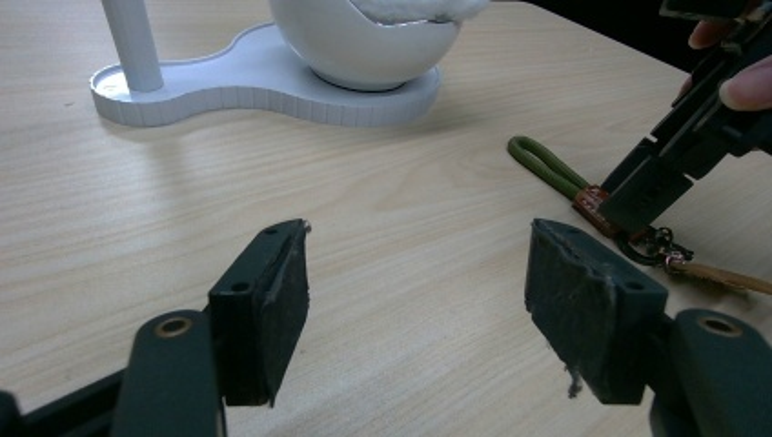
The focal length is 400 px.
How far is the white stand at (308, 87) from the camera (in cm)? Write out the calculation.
Real size ≈ 19.9 cm
Edges: (121, 61), (430, 105)
Apparent size = √((430 − 121)² + (105 − 61)²) = 312 px
Depth = focal length × real size / apparent size = 400 × 19.9 / 312 = 25.5 cm
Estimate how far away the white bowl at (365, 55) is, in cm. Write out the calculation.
Real size ≈ 10.6 cm
Edges: (279, 30), (438, 62)
Apparent size = √((438 − 279)² + (62 − 30)²) = 162 px
Depth = focal length × real size / apparent size = 400 × 10.6 / 162 = 26.2 cm
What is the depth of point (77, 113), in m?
0.23
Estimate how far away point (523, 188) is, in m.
0.25
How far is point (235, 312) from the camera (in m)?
0.07
